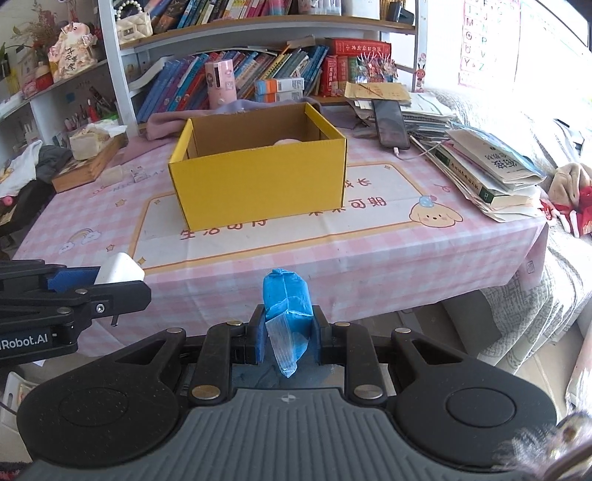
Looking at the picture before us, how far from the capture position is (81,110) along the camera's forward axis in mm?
812

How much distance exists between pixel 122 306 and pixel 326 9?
0.862m

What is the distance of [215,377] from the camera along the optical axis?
0.201 feet

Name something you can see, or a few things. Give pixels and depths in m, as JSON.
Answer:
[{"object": "phone", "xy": [390, 123], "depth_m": 0.600}, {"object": "open yellow cardboard box", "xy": [258, 184], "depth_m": 0.378}, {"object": "blue packet", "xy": [286, 307], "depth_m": 0.127}]

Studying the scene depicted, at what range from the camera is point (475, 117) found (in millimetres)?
902

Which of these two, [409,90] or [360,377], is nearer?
[360,377]

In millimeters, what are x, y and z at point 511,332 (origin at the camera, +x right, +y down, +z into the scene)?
(649, 247, 570)

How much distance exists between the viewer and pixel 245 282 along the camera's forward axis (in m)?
0.361

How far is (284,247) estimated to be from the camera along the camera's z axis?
380 millimetres

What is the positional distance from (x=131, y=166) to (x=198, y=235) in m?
0.404

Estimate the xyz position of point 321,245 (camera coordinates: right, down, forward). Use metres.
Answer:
(0.049, -0.001, 0.380)

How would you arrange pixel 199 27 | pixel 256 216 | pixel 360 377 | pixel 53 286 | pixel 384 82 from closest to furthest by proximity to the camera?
pixel 360 377
pixel 53 286
pixel 256 216
pixel 199 27
pixel 384 82

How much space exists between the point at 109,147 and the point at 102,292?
0.775m

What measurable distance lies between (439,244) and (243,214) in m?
0.302

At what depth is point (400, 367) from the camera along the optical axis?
0.071 m

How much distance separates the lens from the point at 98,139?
0.575 metres

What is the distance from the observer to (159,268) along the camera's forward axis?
0.361m

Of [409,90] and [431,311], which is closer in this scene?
[409,90]
